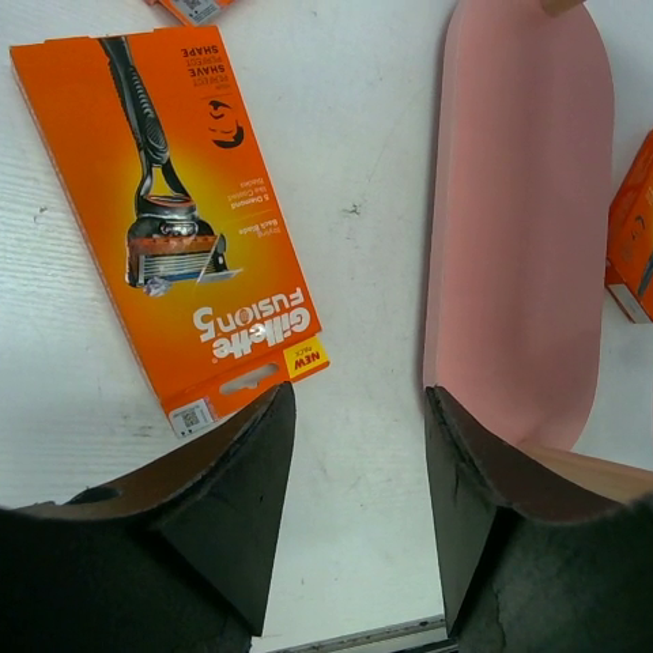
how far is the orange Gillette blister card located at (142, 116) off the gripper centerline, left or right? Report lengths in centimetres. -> 11.5 left
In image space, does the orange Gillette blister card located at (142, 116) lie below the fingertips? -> no
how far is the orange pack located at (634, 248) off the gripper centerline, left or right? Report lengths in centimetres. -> 23.6 right
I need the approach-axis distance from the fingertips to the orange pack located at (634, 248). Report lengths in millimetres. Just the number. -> 294
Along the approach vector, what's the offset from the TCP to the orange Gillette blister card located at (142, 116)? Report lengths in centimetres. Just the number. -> 16.6
